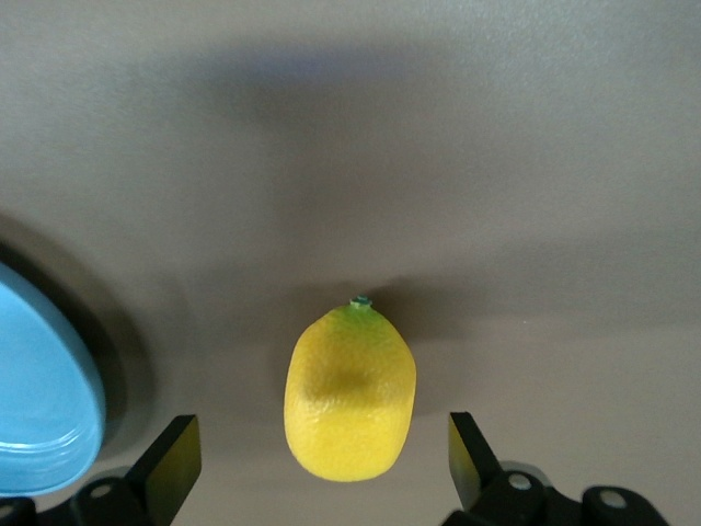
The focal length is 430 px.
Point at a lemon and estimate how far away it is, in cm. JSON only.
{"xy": [352, 375], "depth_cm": 17.7}
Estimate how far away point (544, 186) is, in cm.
17.9
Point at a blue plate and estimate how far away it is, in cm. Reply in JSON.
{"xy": [52, 395], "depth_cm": 26.1}
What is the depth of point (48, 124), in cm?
19.5
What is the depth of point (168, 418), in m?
0.271
